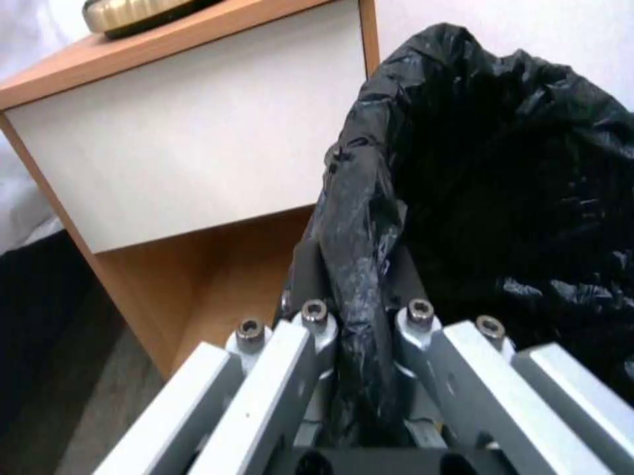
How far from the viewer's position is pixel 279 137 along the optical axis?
0.321 m

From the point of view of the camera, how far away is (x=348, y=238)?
0.105 metres

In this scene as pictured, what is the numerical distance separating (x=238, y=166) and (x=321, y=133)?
9.4cm

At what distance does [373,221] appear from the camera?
0.365 ft

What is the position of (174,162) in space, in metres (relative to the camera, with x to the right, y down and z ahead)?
(-0.150, -0.058, 0.341)

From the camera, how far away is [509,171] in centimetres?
19.1

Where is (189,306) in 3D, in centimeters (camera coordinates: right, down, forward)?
(-24.0, 10.3, 61.2)

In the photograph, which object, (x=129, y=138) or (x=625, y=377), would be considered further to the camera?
(x=129, y=138)

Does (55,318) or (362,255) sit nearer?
(362,255)

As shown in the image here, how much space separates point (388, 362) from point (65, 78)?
0.349m

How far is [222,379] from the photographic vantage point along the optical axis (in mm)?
77

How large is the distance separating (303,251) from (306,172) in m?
0.229

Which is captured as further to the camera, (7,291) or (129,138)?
(7,291)

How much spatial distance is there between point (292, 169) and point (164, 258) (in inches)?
13.05

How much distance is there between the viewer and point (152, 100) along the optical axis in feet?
1.008

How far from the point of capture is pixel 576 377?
0.222 ft

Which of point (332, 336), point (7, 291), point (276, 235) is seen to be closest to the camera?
point (332, 336)

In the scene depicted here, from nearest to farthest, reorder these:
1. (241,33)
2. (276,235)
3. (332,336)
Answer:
(332,336), (241,33), (276,235)

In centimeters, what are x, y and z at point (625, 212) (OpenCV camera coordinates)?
(17.9, -1.0, 18.1)

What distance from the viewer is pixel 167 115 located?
12.38 inches

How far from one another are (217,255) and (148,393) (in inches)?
9.48

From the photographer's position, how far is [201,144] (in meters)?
0.329

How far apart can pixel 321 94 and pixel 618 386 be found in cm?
26.9
